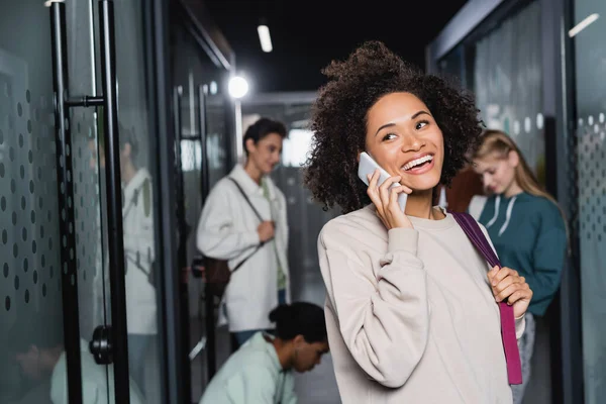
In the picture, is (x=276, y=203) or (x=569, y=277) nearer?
(x=569, y=277)

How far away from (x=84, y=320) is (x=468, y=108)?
133cm

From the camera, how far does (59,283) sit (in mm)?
1866

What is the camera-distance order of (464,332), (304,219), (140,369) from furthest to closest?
(304,219) > (140,369) > (464,332)

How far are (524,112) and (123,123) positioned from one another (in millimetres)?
2498

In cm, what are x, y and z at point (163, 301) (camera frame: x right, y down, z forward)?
(-73, 52, 351)

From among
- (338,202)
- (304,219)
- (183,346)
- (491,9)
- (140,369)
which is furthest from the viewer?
(304,219)

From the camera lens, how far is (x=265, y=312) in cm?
392

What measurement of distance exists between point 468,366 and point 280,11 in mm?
6839

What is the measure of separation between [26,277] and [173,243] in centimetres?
191

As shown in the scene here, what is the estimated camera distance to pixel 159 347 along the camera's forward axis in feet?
11.4

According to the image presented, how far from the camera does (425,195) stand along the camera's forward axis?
1.62m

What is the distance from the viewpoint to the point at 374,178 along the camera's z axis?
59.1 inches

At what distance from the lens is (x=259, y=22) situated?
27.2ft

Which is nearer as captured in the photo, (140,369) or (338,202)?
(338,202)

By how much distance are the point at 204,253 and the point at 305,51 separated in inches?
262

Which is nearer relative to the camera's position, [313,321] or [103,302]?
[103,302]

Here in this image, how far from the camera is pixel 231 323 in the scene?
3.93 metres

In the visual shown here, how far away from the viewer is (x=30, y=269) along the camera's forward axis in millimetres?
1682

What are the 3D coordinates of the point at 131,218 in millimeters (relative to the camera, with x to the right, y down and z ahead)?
(-756, 74, 2986)

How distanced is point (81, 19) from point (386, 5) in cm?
600

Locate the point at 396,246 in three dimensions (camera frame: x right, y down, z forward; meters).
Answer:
(0.19, 0.09, 1.40)

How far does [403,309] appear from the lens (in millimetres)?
1327
